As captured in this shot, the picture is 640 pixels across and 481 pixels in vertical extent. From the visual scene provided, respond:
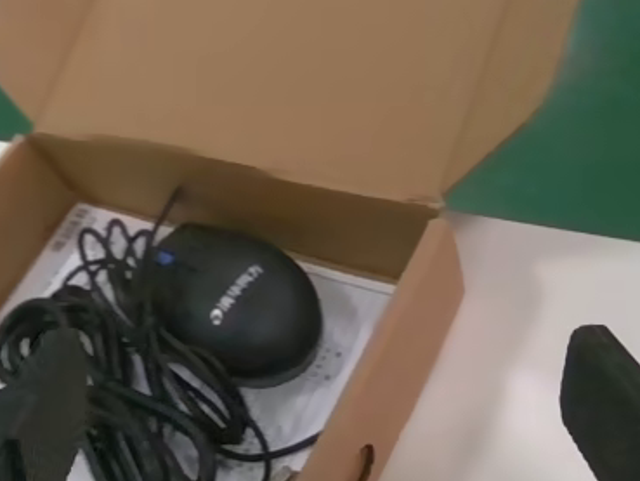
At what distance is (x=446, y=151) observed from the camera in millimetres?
271

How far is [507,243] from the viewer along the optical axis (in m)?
0.30

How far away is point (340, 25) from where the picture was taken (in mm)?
312

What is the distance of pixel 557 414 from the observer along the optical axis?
259 millimetres

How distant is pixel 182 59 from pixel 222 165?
0.06 metres

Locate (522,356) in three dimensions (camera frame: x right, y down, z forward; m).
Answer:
(0.073, 0.042, 0.274)

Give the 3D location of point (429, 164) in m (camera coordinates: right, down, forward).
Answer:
(0.038, -0.026, 0.272)

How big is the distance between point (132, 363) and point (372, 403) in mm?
111

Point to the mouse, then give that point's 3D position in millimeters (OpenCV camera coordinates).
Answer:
[240, 301], at (-30, 23, 282)

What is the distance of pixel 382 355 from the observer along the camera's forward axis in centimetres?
24.1

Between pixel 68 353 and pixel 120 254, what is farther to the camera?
pixel 120 254

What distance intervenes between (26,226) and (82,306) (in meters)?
0.07

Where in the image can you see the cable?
(117, 407)

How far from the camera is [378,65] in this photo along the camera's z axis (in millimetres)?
297

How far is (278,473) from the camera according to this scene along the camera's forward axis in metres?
0.27

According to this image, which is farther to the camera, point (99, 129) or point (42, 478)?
point (99, 129)

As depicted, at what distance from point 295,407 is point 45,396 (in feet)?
0.57

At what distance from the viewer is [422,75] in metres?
0.29
